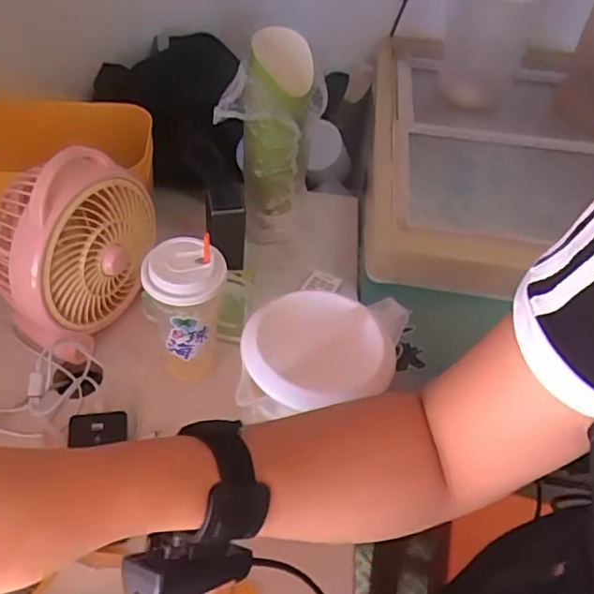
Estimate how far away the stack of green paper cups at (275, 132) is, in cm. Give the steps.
Edge pixels: (284, 26), (269, 216)
Real span ~ 25.8 cm
Span in pixels = sqrt((284 - 269)**2 + (216 - 26)**2) = 191 px
Focal length ~ 590 px
Distance = focal length * real span / span in pixels = 590 * 25.8 / 191 = 79.7 cm
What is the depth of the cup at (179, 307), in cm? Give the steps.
Edge pixels: (176, 237), (200, 378)
Real span ~ 17.0 cm
Span in pixels = sqrt((200 - 176)**2 + (378 - 237)**2) = 143 px
Distance = focal length * real span / span in pixels = 590 * 17.0 / 143 = 70.1 cm
